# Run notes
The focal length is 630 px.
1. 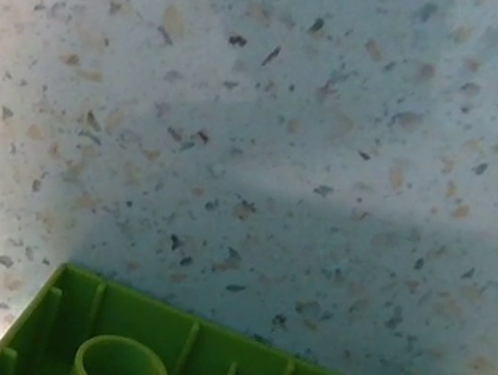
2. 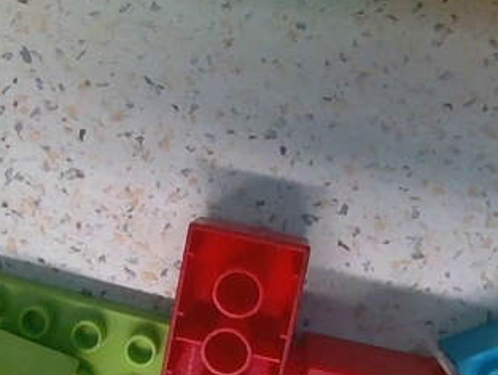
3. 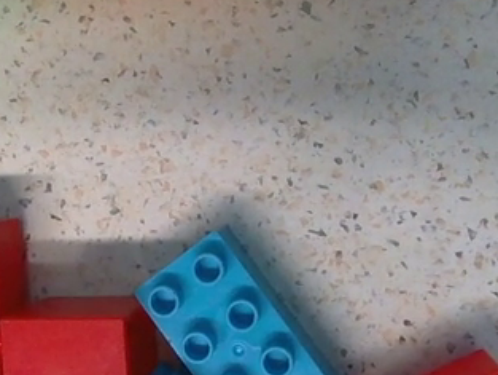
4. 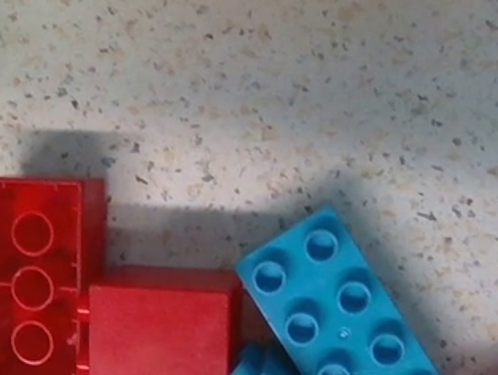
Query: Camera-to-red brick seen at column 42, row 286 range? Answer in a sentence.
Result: I'd estimate 176mm.
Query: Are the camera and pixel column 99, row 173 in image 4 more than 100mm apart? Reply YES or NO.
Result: YES.
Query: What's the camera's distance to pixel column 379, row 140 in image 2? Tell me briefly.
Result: 179mm or so.
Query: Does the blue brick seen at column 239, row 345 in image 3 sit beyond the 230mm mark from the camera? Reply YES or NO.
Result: NO.
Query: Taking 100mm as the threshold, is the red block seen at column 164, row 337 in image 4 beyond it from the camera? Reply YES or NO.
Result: YES.
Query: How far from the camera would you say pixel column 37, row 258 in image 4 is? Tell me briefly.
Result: 177mm, roughly.
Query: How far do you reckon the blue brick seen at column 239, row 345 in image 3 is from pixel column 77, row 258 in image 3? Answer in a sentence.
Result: I get 63mm.
